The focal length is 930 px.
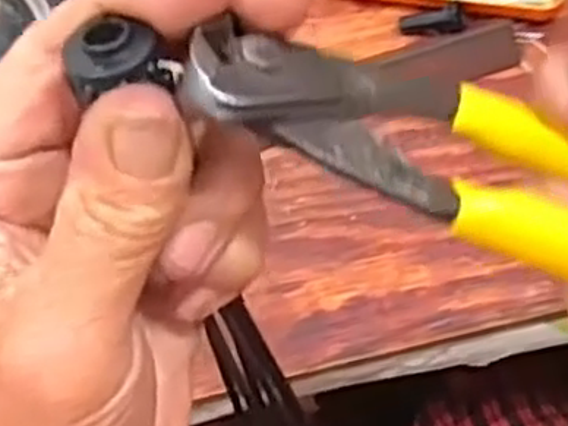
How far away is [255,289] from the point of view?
0.480m

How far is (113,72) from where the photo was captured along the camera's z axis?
18.6 centimetres

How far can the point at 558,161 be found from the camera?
210 millimetres

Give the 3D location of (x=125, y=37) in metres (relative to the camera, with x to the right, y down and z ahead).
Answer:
(-0.031, -0.035, 0.187)

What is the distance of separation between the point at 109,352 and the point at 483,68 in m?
0.374

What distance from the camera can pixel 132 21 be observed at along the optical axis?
18.7 cm

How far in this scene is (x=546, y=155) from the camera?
0.208m

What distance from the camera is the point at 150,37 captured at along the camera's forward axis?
0.619ft

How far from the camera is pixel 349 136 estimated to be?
189mm

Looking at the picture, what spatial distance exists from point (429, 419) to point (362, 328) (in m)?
0.209

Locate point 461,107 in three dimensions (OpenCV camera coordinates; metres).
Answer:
(0.040, -0.024, 0.204)

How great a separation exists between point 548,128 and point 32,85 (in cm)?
11.3

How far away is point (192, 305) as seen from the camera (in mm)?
231

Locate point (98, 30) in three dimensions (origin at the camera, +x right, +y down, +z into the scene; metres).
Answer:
(-0.036, -0.036, 0.186)

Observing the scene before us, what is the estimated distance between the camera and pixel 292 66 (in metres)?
0.189
